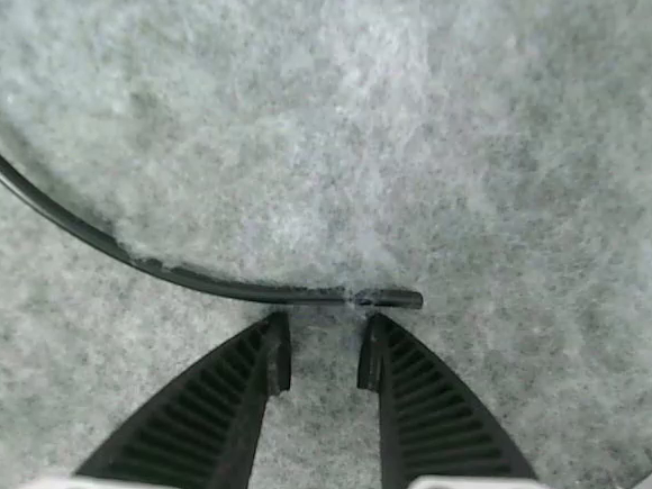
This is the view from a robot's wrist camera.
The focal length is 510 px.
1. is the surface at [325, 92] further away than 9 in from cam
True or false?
false
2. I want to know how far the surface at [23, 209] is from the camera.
4 in
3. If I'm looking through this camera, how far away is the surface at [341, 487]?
5 in
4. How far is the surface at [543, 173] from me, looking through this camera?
5 in
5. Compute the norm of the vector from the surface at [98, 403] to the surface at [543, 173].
5 in
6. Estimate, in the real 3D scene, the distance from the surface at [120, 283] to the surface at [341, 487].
3 in
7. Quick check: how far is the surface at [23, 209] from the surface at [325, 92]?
3 in
